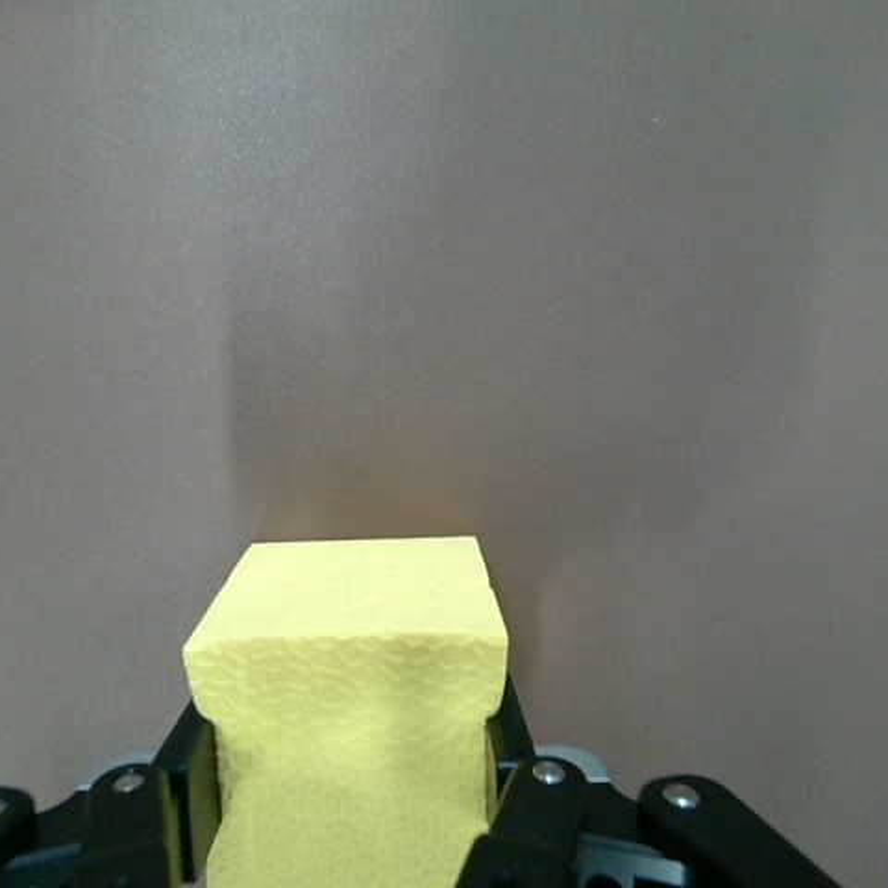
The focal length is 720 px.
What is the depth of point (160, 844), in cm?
9.3
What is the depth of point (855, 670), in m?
0.20
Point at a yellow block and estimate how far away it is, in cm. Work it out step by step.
Position in the image: (348, 657)
Edge pixels: (202, 713), (493, 713)
Size in the image = 493 - 202 = 291 px
Physical size: about 5.5 cm
Depth = focal length * physical size / size in the image = 720 * 5.5 / 291 = 13.6 cm
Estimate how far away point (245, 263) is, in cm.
18.2
